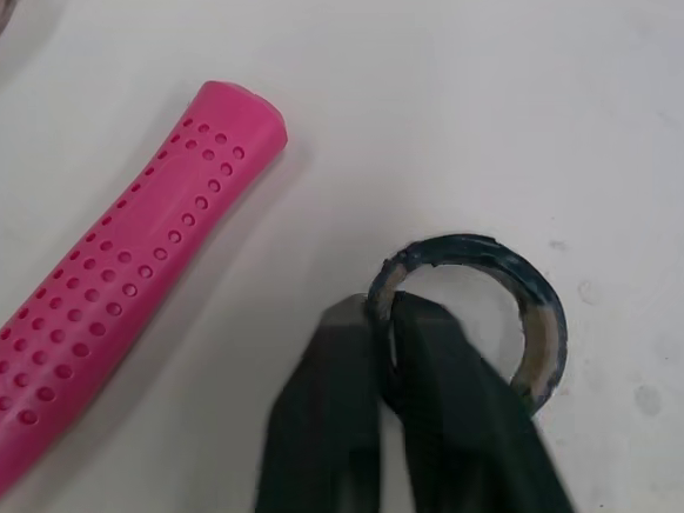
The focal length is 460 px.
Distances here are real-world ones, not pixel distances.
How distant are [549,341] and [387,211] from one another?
1.90 inches

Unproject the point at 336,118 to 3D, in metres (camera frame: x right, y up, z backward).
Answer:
(-0.002, 0.037, -0.125)

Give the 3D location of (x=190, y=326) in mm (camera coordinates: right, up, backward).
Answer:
(-34, -16, -103)

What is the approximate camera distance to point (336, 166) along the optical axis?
0.396 feet

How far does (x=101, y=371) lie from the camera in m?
0.09

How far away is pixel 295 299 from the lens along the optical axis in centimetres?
10.8

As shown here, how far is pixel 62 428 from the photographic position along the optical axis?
0.09m

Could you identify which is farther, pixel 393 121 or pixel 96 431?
pixel 393 121

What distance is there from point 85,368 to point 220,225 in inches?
1.70

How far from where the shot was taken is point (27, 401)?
82 mm

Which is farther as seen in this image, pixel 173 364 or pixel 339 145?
pixel 339 145

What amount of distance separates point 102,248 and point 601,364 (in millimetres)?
117

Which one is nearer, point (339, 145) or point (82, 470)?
point (82, 470)

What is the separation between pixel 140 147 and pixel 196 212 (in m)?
0.03

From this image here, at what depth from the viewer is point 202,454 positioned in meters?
0.09

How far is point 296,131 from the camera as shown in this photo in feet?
0.40

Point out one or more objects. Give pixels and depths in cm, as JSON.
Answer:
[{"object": "small black tape roll", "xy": [470, 250], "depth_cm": 10.1}]

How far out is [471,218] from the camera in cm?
11.9
